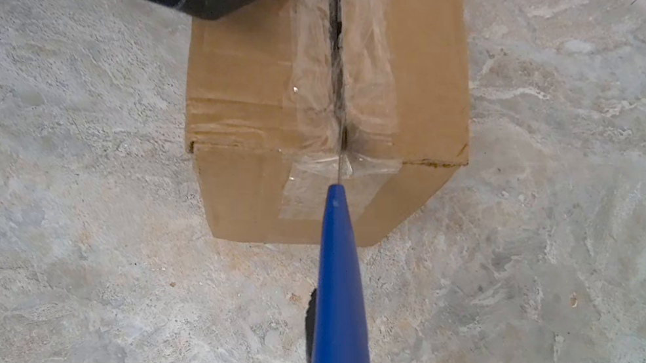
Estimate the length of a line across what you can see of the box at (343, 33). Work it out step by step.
True span ≈ 12.4 cm
Edges: (192, 29), (465, 37)
Span in pixels = √((465 − 192)² + (37 − 29)²) = 273 px
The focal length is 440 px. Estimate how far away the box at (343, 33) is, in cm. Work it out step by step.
Depth = focal length × true span / span in pixels = 440 × 12.4 / 273 = 20.0 cm
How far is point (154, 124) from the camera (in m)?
0.335
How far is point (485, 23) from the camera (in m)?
0.420
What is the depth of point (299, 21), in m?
0.192
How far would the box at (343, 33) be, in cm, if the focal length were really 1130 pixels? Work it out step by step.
Depth = focal length × true span / span in pixels = 1130 × 12.4 / 273 = 51.3 cm
